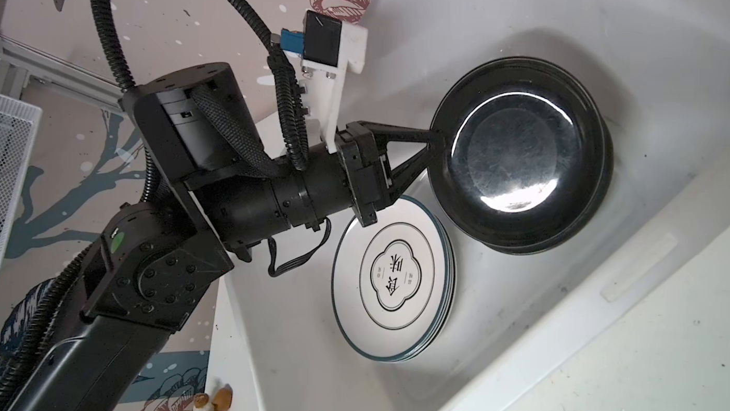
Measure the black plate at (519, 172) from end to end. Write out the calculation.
Real span ≈ 15.6 cm
Endpoints: (474, 70), (562, 241)
Apparent span = √((562 − 474)² + (241 − 70)²) = 192 px
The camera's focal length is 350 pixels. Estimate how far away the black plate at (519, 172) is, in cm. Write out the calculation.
Depth = focal length × real span ÷ apparent span = 350 × 15.6 ÷ 192 = 28.4 cm
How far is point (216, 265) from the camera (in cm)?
25.1
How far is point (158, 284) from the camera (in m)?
0.233
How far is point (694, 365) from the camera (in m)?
0.253
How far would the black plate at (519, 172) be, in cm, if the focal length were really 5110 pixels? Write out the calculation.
Depth = focal length × real span ÷ apparent span = 5110 × 15.6 ÷ 192 = 415.2 cm
